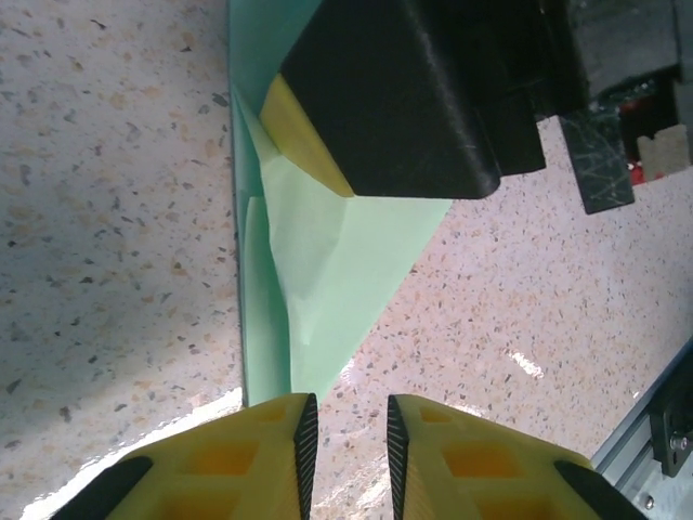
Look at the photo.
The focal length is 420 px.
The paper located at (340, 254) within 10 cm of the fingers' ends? yes
